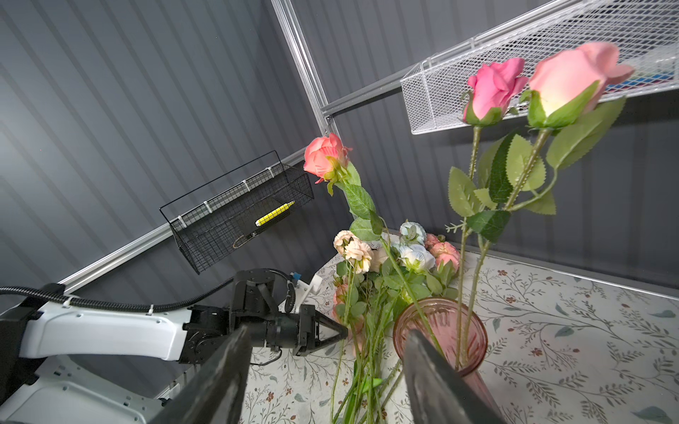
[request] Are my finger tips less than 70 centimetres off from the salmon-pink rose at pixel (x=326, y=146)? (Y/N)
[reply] Y
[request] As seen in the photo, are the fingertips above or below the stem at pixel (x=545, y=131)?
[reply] below
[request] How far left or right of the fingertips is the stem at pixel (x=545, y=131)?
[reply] 18.7 centimetres right
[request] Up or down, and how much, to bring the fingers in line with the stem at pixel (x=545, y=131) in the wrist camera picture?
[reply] 5.0 centimetres up
